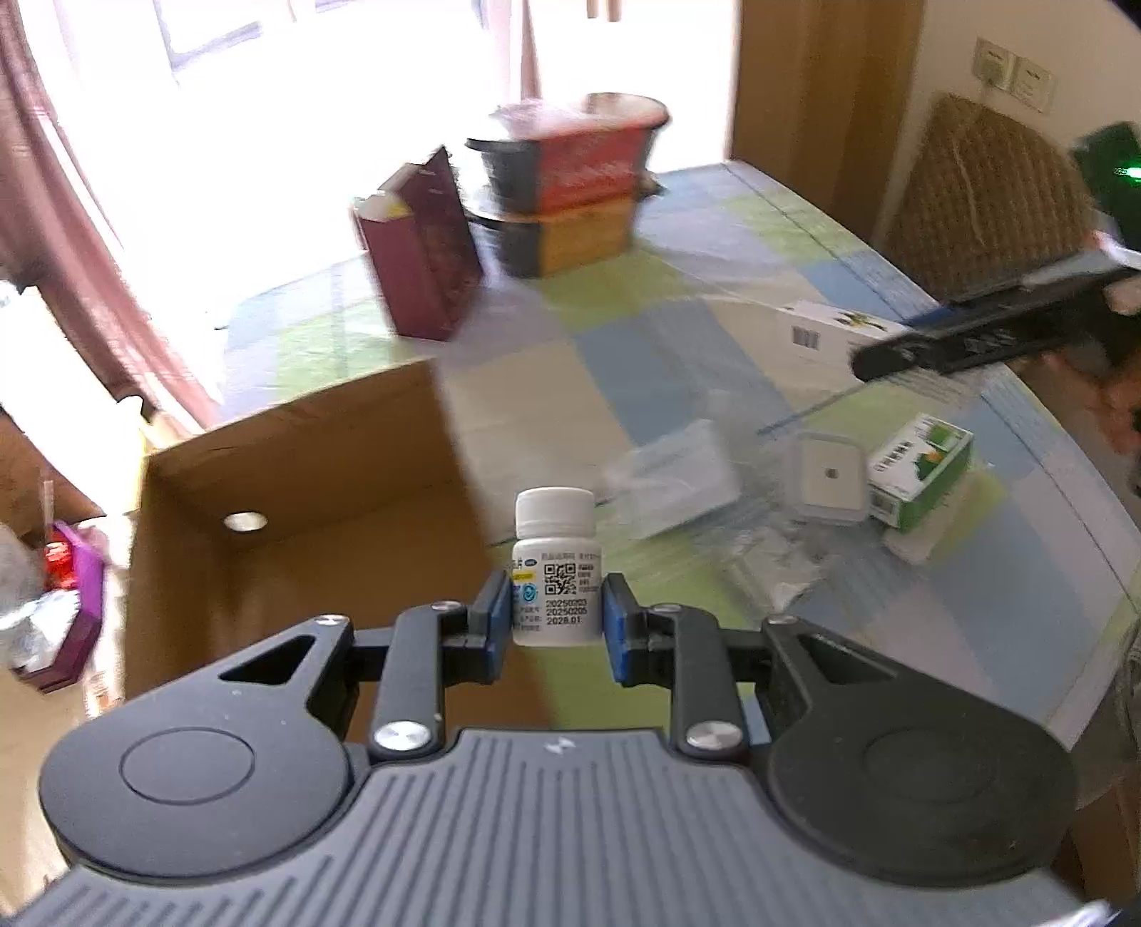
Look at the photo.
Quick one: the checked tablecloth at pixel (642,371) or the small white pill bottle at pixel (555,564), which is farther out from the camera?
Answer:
The checked tablecloth
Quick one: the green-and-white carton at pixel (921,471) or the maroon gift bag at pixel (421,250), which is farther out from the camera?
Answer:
The maroon gift bag
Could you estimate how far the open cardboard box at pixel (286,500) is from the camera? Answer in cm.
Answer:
Around 34.2 centimetres
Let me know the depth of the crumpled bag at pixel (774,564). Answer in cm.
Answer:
Around 34.1 centimetres
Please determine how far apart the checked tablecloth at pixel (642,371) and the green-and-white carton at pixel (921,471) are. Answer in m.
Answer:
Around 0.250 metres
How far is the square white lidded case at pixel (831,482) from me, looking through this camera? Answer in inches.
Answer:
Around 12.9 inches
